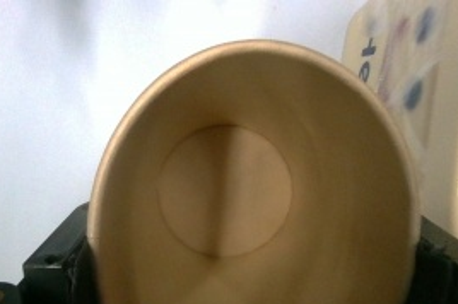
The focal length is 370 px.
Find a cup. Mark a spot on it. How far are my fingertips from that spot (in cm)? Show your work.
Where the fingertips would meet: at (232, 226), depth ≈ 11.2 cm
Cup: at (252, 257), depth ≈ 13.6 cm
Forward = object depth − fingertip depth = 13.6 − 11.2 = 2.4 cm
Right of the fingertips ≈ 0.9 cm
Down from the fingertips ≈ 1.3 cm
Total distance = √(forward² + right² + down²) = √(2.4² + 0.9² + 1.3²) = 2.9 cm
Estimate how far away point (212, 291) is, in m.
0.109
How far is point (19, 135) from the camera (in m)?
0.266
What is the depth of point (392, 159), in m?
0.066
